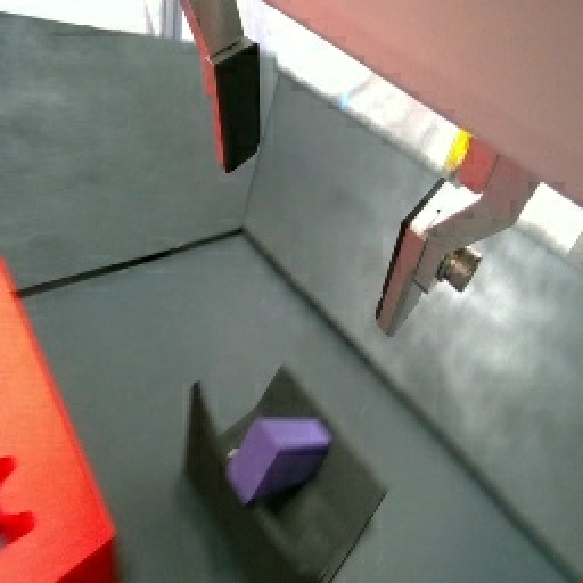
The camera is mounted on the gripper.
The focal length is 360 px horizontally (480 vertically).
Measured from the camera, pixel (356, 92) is 22.8 in away.
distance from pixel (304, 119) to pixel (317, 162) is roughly 2.7 in
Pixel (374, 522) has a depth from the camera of 11.7 in.
